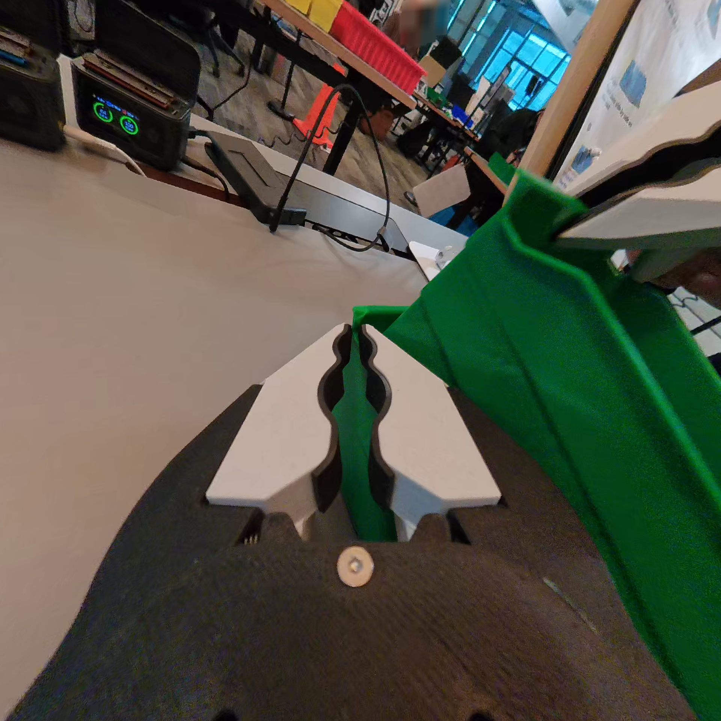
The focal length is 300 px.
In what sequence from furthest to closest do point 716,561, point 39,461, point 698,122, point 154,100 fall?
point 154,100
point 39,461
point 698,122
point 716,561

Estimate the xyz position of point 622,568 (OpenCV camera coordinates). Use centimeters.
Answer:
(7.0, 5.6, 8.1)

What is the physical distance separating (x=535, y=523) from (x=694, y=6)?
0.516 meters

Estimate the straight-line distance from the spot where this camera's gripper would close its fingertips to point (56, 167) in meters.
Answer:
0.274

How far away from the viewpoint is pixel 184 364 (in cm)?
19.2

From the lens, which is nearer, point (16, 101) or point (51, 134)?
point (16, 101)

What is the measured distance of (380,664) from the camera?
0.040 m

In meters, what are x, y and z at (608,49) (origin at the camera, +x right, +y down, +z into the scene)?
(0.215, -0.270, 0.262)

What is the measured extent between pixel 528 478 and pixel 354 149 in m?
3.847

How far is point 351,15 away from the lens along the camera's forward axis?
117.3 centimetres

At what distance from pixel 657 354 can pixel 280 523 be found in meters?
0.179

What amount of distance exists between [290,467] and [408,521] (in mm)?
32

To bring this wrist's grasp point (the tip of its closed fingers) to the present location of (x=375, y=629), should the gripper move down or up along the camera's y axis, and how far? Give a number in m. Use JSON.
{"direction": "down", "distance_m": 0.053}

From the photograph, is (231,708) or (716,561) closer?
(231,708)

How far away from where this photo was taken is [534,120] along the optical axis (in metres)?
2.533

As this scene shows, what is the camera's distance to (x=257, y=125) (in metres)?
2.250

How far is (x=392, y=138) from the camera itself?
446.1cm

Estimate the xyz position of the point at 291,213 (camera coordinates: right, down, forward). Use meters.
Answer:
(-0.077, -0.163, 0.337)

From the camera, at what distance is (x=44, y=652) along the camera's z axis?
0.107 meters

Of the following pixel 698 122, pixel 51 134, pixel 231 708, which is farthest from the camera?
pixel 51 134

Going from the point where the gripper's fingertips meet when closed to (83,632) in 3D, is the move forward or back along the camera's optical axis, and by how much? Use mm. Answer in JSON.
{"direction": "back", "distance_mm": 107}

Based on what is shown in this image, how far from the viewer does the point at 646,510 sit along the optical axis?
7.5 cm

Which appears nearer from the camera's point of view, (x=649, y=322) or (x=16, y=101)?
(x=649, y=322)

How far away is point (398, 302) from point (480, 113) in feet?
16.578

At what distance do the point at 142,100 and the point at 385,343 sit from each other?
1.020 feet

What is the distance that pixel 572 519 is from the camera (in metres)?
0.061

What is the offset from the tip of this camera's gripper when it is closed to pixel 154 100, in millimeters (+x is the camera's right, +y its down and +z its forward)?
(-172, -202, 100)
